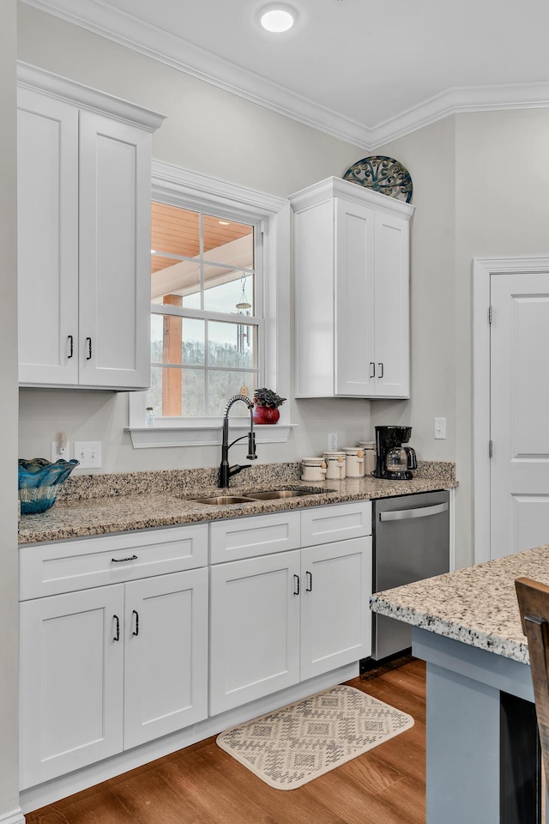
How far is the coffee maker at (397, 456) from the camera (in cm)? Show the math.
Opposite edges: (395, 425), (395, 479)
Physical size ≈ 30.7 cm
Apparent size = 479 − 425 = 54 px
Focal length ≈ 590 px
Distance = focal length × physical size / apparent size = 590 × 30.7 / 54 = 335.4 cm
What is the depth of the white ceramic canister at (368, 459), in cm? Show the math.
Opposite edges: (363, 441), (370, 475)
Physical size ≈ 21.4 cm
Apparent size = √((370 − 363)² + (475 − 441)²) = 35 px
Distance = focal length × physical size / apparent size = 590 × 21.4 / 35 = 360.7 cm
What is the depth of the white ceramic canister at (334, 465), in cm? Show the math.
Opposite edges: (334, 451), (334, 479)
Physical size ≈ 16.0 cm
Apparent size = 479 − 451 = 28 px
Distance = focal length × physical size / apparent size = 590 × 16.0 / 28 = 337.1 cm
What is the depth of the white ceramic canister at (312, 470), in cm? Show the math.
Opposite edges: (301, 469), (326, 469)
Physical size ≈ 14.0 cm
Apparent size = 326 − 301 = 25 px
Distance = focal length × physical size / apparent size = 590 × 14.0 / 25 = 330.4 cm
